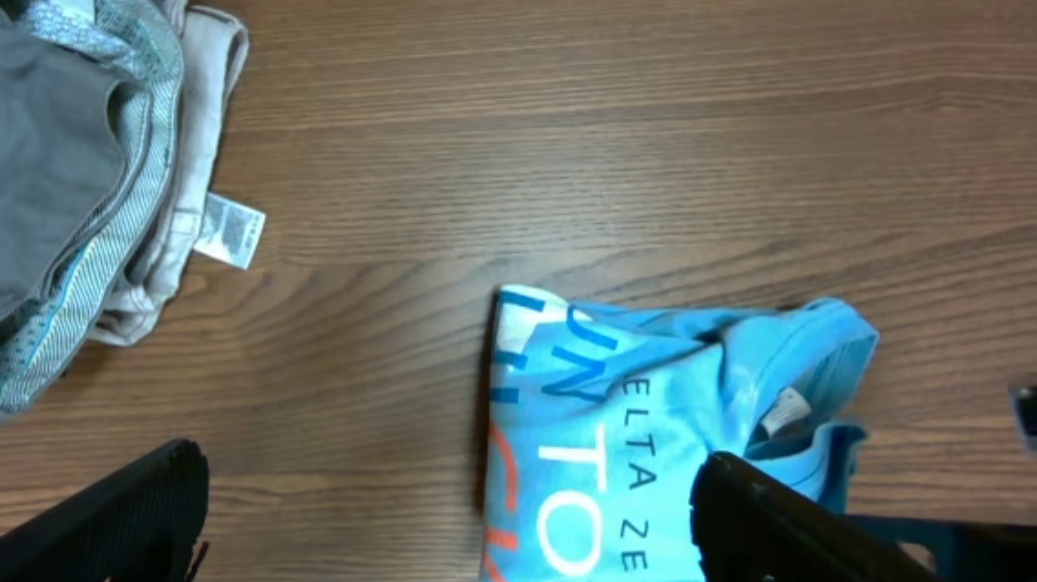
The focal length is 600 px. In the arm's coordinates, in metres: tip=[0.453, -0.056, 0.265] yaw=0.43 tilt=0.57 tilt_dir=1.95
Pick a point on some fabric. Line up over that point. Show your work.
Fabric: pixel (632, 391)
Spot straight below the gripper: (436, 370)
Error right in the image ≈ 0.099 m
Error up in the image ≈ -0.005 m
Image right, in the arm's axes = (cos(yaw), sin(yaw)) = (cos(0.43), sin(0.43)) = (0.909, 0.417)
Image up, in the arm's axes = (-sin(yaw), cos(yaw)) = (-0.417, 0.909)
Move = error right × image right + error up × image up = 0.099 × (0.909, 0.417) + (-0.005) × (-0.417, 0.909) = (0.092, 0.037) m
New position = tip + move = (0.453, -0.056) + (0.092, 0.037) = (0.545, -0.019) m
Distance to move = √(0.092² + 0.037²) = 0.099 m
Lined up to begin with (within 0.02 m)? 0.099 ≥ 0.02, so no
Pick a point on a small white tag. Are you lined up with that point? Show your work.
Small white tag: pixel (230, 223)
Spot straight below the gripper: (436, 370)
Error right in the image ≈ -0.128 m
Error up in the image ≈ 0.088 m
Image right, in the arm's axes = (cos(yaw), sin(yaw)) = (cos(0.43), sin(0.43)) = (0.909, 0.417)
Image up, in the arm's axes = (-sin(yaw), cos(yaw)) = (-0.417, 0.909)
Move = error right × image right + error up × image up = -0.128 × (0.909, 0.417) + 0.088 × (-0.417, 0.909) = (-0.153, 0.027) m
New position = tip + move = (0.453, -0.056) + (-0.153, 0.027) = (0.300, -0.029) m
Distance to move = √((-0.153)² + 0.027²) = 0.155 m
Lined up (within 0.02 m)? 0.155 ≥ 0.02, so no
